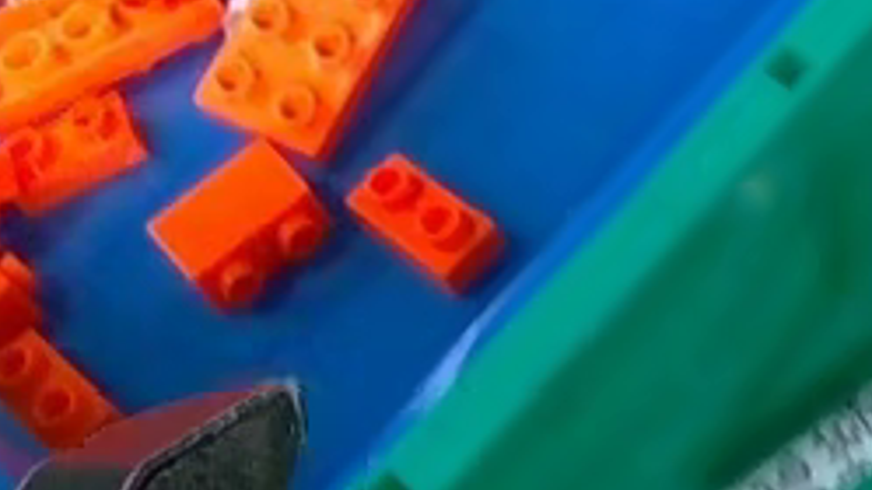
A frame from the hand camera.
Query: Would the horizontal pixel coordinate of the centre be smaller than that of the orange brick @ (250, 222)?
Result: no
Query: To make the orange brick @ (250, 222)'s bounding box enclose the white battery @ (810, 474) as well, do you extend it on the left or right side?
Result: right
